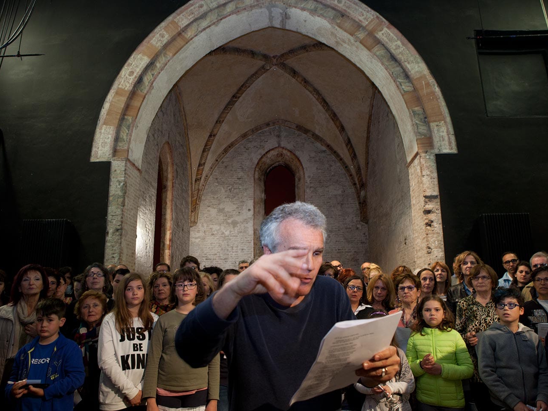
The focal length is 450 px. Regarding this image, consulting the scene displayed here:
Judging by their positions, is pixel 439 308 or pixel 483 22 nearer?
pixel 439 308

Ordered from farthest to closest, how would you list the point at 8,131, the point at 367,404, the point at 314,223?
the point at 8,131
the point at 367,404
the point at 314,223

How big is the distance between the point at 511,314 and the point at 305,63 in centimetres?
1091

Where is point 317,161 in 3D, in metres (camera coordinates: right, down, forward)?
(1.56, -1.59, 16.08)

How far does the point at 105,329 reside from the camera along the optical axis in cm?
360

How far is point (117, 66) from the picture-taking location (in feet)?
27.9

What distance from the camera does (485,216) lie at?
7440 mm

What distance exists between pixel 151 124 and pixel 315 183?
24.6ft

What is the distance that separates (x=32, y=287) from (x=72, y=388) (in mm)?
1259

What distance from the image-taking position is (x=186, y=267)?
3756mm

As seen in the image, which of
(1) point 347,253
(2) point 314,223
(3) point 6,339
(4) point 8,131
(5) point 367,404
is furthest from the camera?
(1) point 347,253

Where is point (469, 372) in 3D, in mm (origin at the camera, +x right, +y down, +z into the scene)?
(1508, 1290, 3435)

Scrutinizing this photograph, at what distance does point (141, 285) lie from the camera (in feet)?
12.6

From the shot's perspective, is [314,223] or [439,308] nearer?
[314,223]

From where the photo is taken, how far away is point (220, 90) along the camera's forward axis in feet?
44.9

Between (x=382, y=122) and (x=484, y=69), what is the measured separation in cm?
342

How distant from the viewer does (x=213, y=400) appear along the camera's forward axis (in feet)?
10.7

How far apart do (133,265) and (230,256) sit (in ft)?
23.1

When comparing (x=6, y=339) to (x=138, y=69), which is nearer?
(x=6, y=339)

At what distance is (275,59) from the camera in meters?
13.2

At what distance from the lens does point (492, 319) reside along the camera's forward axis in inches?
159

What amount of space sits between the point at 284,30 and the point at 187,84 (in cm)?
302

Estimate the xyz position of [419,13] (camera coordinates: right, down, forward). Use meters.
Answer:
(2.83, -3.73, 8.65)
